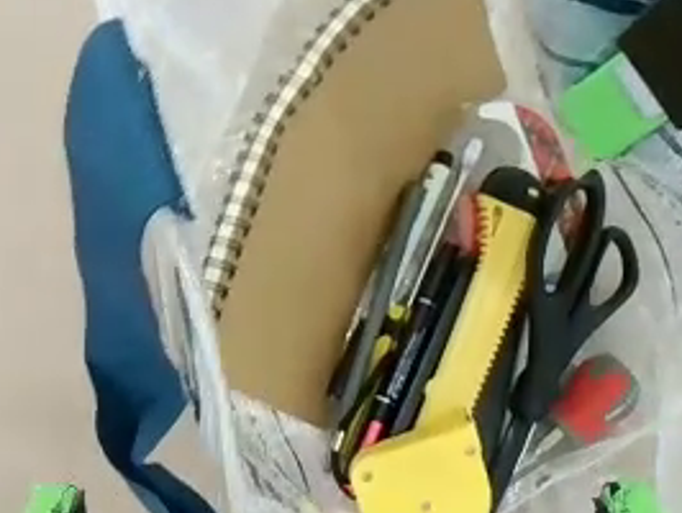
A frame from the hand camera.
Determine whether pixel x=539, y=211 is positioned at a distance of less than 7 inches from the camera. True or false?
false

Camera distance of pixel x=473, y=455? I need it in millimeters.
408 millimeters

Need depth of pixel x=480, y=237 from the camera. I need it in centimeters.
43.2 centimeters

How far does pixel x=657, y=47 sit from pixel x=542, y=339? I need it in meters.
0.264 meters

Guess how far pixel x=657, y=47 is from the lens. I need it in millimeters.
177 millimeters

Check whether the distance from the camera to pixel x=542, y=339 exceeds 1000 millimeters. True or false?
false

